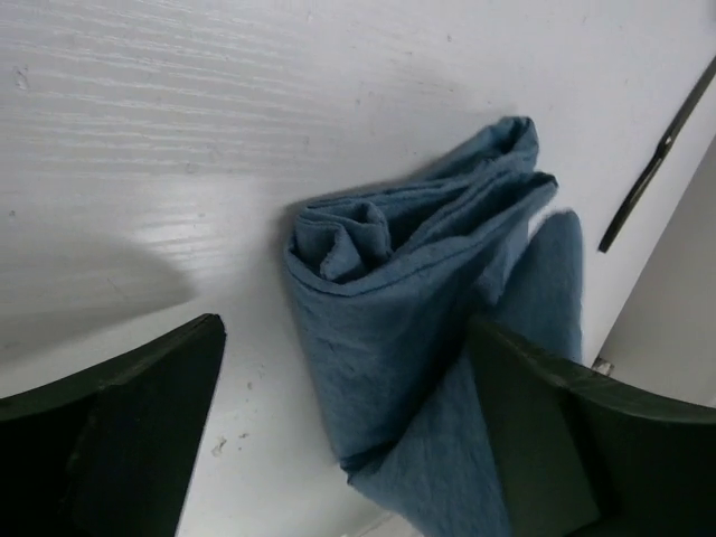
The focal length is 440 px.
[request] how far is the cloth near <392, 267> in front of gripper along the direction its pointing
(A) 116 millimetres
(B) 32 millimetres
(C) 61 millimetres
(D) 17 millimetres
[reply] D
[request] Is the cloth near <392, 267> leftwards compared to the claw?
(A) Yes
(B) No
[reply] B
